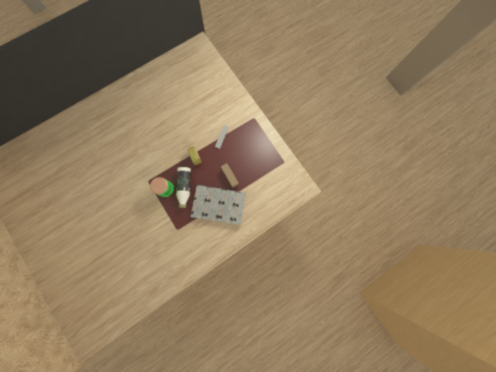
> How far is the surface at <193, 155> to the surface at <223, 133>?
19.8 centimeters
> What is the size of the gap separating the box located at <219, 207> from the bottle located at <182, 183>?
2.4 centimeters
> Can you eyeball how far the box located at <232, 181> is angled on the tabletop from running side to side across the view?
59 degrees
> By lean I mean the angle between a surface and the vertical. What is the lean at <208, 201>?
90 degrees
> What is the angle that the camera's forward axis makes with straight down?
10 degrees
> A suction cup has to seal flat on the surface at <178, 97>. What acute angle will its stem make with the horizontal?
90 degrees
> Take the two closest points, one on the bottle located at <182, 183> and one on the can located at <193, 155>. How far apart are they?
2.7 centimeters
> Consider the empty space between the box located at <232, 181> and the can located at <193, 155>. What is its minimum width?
9.5 centimeters
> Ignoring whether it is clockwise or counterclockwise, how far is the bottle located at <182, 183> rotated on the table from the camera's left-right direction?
90 degrees
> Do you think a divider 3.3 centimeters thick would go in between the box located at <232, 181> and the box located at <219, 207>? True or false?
False
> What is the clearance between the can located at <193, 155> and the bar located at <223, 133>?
8.7 centimeters
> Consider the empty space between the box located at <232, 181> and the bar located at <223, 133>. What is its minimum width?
9.1 centimeters
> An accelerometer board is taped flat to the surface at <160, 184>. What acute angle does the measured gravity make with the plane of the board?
89 degrees
